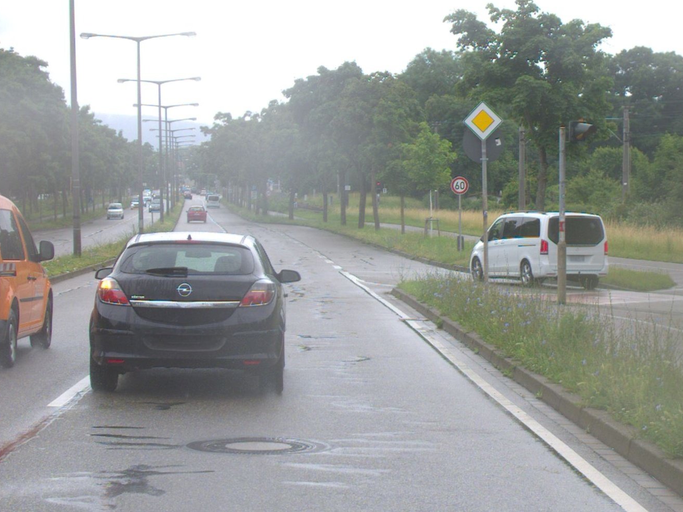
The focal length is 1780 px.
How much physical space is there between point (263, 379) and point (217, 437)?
226cm

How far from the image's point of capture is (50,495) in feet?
32.5

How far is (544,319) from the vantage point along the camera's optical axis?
18.8 metres

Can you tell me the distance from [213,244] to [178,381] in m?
1.23

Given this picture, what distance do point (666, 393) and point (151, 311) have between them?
4.27 meters

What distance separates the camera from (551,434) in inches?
515

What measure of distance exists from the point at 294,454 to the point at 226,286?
2907mm

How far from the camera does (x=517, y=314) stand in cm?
2130

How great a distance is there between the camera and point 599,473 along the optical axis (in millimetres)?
11141

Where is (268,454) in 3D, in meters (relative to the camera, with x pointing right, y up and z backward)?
(-0.48, -1.31, -11.79)

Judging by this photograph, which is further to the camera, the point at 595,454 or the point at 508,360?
the point at 508,360

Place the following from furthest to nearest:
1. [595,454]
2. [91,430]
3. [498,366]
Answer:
[498,366] → [91,430] → [595,454]

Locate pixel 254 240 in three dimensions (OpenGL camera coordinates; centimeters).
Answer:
(-71, 12, -1439)

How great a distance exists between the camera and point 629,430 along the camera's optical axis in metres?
12.4

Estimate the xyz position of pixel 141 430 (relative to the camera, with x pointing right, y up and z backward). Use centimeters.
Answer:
(-146, -127, -1300)

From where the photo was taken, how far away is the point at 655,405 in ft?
40.5

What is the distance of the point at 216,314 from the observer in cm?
1452

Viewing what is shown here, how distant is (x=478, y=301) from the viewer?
24520mm

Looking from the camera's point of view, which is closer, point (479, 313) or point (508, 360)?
point (508, 360)

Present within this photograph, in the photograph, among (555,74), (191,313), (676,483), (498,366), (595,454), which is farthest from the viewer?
(555,74)

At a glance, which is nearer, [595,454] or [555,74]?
[595,454]

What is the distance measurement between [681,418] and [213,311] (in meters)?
4.34

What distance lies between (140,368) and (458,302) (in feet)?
45.6
